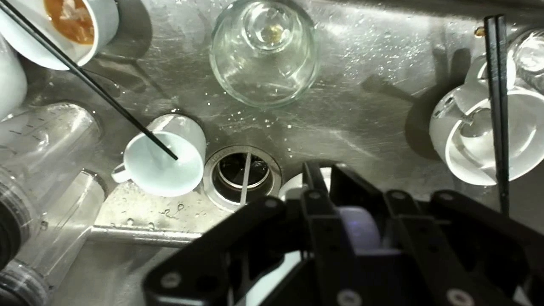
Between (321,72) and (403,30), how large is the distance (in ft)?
0.33

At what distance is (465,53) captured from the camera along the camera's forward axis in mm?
356

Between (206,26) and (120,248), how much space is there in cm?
35.7

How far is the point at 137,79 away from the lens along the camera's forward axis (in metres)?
0.37

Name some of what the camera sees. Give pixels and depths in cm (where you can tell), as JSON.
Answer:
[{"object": "clear glass", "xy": [266, 55]}, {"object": "drain", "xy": [242, 178], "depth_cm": 47.5}, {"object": "small mug", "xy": [166, 161], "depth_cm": 35.6}]

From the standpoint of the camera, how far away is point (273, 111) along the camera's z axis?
1.301 feet

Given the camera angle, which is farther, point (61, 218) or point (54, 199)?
point (61, 218)

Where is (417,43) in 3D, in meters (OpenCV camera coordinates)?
(0.160, -0.124, 0.350)

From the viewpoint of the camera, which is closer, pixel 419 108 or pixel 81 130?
pixel 81 130

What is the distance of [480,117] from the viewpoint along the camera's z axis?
1.184 feet

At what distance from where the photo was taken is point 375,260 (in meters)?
0.09

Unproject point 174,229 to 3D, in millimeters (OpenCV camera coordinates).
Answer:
(-155, 118, 486)

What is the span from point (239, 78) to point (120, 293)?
463 mm

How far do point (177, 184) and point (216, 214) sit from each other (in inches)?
5.02

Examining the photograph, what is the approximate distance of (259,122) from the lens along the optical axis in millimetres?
406

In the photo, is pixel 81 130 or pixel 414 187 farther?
pixel 414 187

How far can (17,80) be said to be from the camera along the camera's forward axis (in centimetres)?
29.3

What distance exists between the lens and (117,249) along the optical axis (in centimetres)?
48.0
